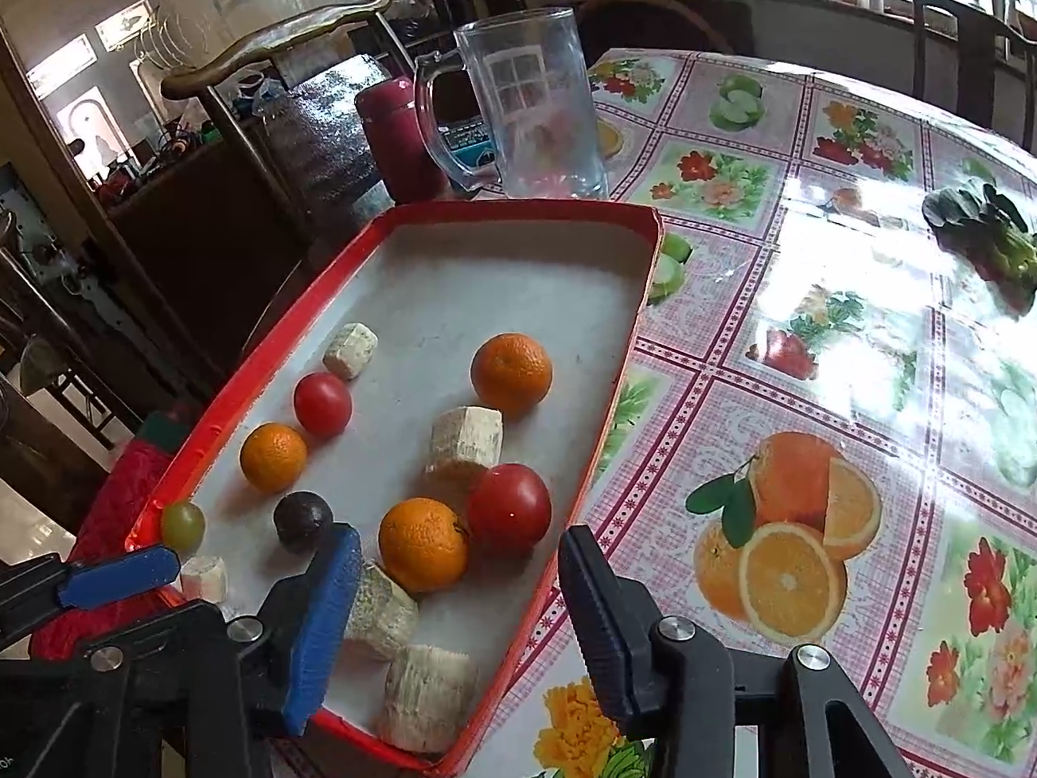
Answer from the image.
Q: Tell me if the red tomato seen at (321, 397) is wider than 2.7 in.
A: No
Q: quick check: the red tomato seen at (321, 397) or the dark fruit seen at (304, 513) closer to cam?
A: The dark fruit
